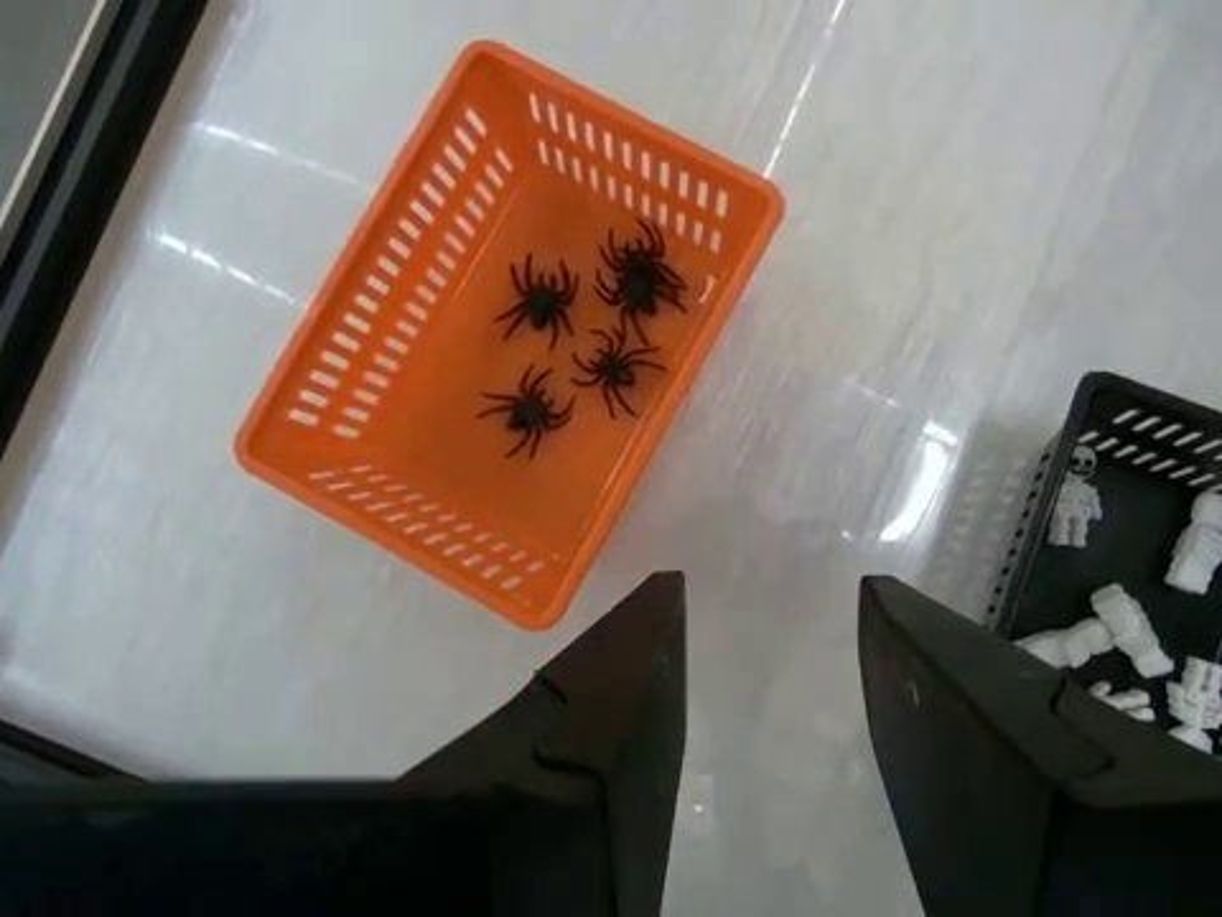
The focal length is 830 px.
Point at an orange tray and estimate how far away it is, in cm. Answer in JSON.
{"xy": [530, 169], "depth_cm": 30.2}
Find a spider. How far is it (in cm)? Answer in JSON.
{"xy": [609, 368], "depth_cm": 29.8}
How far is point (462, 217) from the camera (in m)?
0.29
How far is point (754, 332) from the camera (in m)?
0.30
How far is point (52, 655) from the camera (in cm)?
30.2
